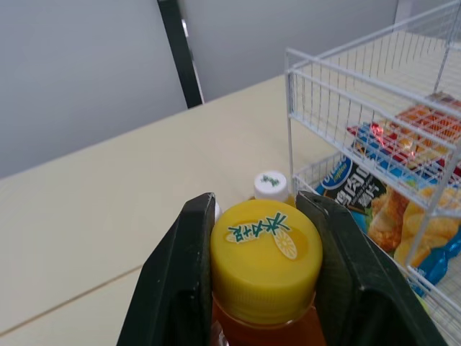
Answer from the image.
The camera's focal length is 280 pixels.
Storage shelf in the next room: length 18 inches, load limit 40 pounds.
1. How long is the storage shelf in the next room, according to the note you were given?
The storage shelf in the next room is 18 inches long.
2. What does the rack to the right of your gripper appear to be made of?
It appears to be made of white-coated metal wire.
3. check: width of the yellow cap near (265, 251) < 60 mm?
yes
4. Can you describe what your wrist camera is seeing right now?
A pale tabletop fills much of the view, with a grey panel or wall behind it. My two black gripper fingers are on either side of a container with a round yellow lid, and a smaller white lid is visible just behind it. On the right is a white wire rack with brightly coloured snack-style packages in its lower part.
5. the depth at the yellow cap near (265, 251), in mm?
73 mm
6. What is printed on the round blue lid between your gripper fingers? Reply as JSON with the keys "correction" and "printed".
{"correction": "The round lid between my gripper fingers is yellow, not blue.", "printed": "a leafy green design and a fruit-like shape"}
